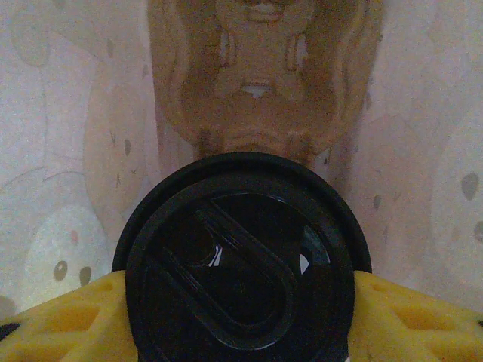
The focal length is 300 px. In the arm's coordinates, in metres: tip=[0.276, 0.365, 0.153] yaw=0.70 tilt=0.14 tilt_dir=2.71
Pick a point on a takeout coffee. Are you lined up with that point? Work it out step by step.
Takeout coffee: at (240, 256)
Spot straight below the gripper: (245, 289)
Offset right in the image ≈ -0.001 m
Offset up in the image ≈ 0.013 m
Image right, in the arm's axes = (cos(yaw), sin(yaw)) = (cos(0.70), sin(0.70)) = (0.765, 0.644)
Image up, in the arm's axes = (-sin(yaw), cos(yaw)) = (-0.644, 0.765)
Move = offset right * image right + offset up * image up = -0.001 * (0.765, 0.644) + 0.013 * (-0.644, 0.765) = (-0.009, 0.009) m
Target = tip + move = (0.276, 0.365) + (-0.009, 0.009) = (0.267, 0.374) m
Length of the move = sqrt((-0.009)^2 + 0.009^2) = 0.013 m
Lined up (within 0.02 m)? 0.013 < 0.02, so yes
